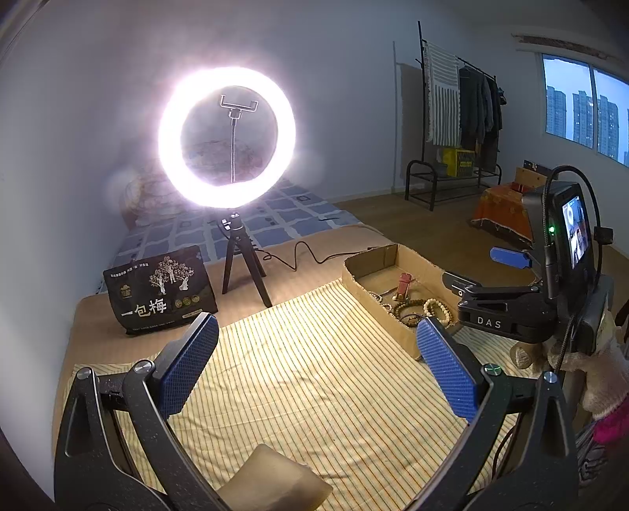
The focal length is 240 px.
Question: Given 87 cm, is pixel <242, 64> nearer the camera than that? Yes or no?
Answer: No.

